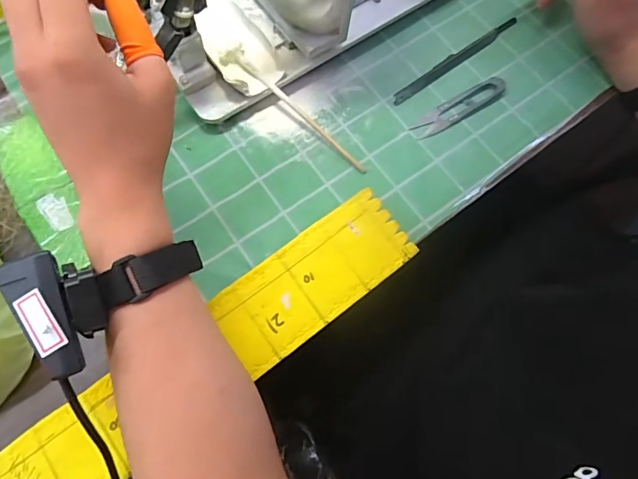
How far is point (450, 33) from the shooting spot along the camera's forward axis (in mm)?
442

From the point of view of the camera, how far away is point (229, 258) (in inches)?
14.33

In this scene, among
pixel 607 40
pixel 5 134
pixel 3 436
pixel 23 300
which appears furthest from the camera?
pixel 607 40

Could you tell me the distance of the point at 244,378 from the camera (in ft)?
0.94

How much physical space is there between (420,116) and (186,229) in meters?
0.24

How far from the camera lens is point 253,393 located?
0.936ft

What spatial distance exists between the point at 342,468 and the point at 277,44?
39.2 centimetres

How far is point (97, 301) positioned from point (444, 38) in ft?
1.30

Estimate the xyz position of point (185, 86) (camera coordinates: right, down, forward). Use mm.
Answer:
(-117, -134, 375)

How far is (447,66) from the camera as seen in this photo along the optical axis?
1.405ft

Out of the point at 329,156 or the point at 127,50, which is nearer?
the point at 127,50

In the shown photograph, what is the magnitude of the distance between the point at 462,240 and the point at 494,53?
189mm

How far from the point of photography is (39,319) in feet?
0.75

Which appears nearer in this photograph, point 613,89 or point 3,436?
point 3,436

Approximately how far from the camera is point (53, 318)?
230 millimetres

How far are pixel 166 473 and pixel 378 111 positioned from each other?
1.090 ft

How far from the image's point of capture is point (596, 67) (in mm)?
440

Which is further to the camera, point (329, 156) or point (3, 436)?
point (329, 156)

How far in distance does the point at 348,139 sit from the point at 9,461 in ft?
1.15

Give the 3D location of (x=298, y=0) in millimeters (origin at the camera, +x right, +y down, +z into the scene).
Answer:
(-15, -171, 309)

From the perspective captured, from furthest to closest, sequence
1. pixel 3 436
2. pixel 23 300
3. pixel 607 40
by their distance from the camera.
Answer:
pixel 607 40 → pixel 3 436 → pixel 23 300

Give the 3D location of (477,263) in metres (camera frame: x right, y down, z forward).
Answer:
(0.161, 0.024, 0.460)

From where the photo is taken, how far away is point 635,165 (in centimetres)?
50.9
